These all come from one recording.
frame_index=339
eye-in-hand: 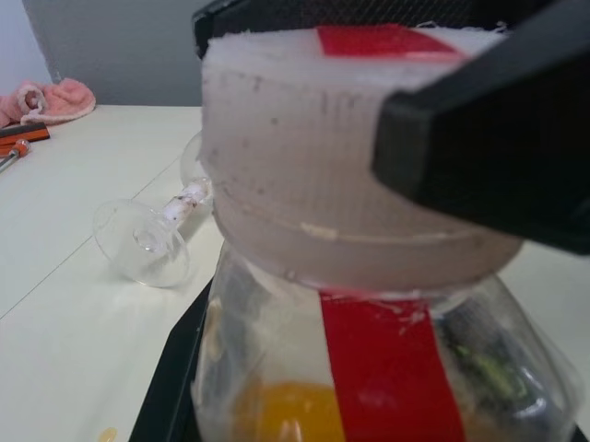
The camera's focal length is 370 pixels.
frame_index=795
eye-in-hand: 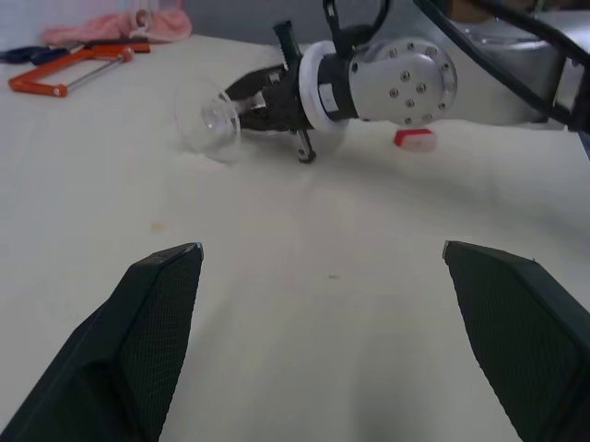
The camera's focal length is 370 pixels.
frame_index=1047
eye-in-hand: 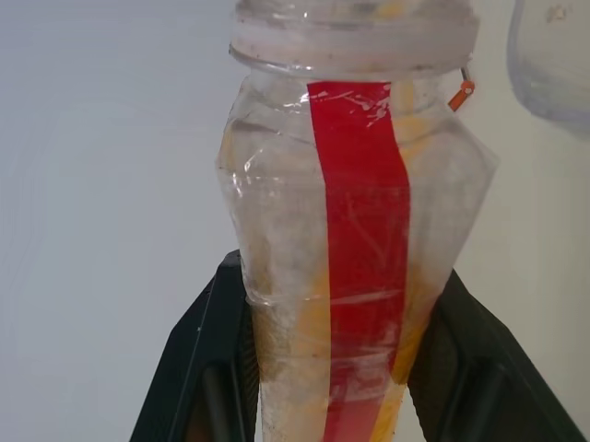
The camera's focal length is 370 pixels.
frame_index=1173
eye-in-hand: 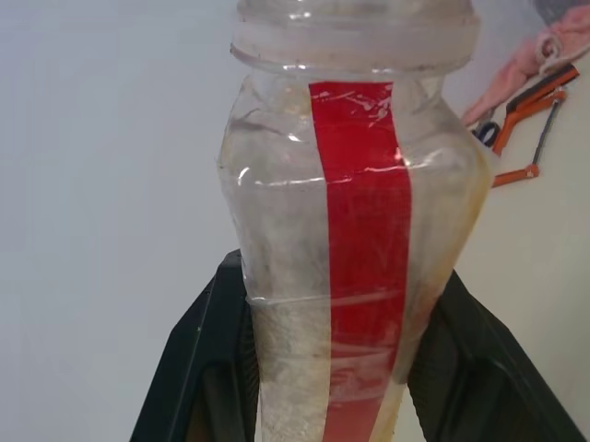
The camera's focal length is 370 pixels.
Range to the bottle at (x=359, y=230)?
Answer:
approx. 57 mm
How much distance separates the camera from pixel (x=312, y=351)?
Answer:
approx. 68 mm
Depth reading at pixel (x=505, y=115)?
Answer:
approx. 542 mm
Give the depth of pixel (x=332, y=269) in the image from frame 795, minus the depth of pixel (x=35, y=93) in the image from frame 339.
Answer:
-347 mm
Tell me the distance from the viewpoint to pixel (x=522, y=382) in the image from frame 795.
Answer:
approx. 69 mm
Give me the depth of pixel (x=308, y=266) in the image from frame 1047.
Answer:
approx. 61 mm
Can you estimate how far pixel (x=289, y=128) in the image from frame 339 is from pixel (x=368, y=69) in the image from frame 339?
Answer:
approx. 18 mm
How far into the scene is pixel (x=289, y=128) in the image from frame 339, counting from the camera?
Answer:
approx. 70 mm
